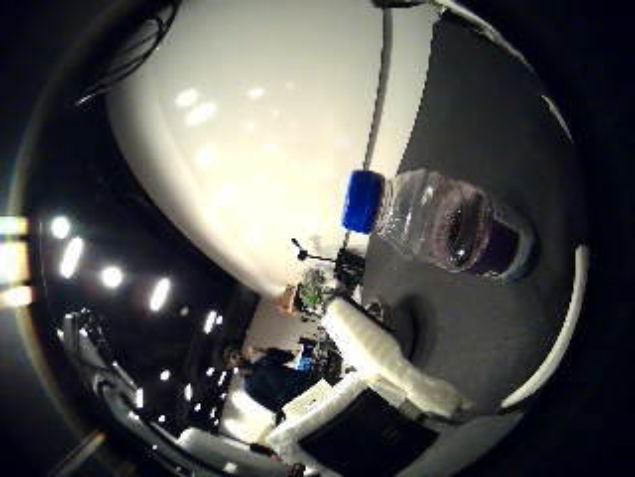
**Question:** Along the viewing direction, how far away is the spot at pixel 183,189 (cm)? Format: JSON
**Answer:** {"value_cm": 126.0}

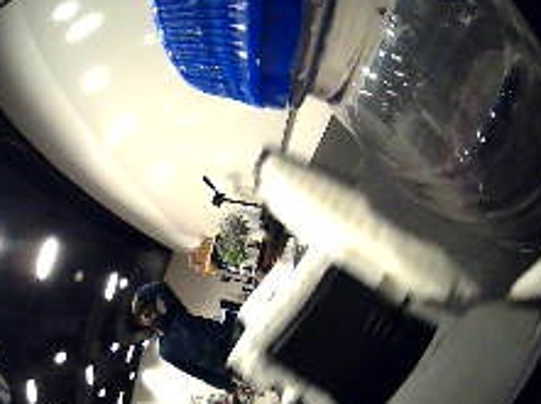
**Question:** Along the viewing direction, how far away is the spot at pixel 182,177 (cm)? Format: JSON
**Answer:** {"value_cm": 129.6}

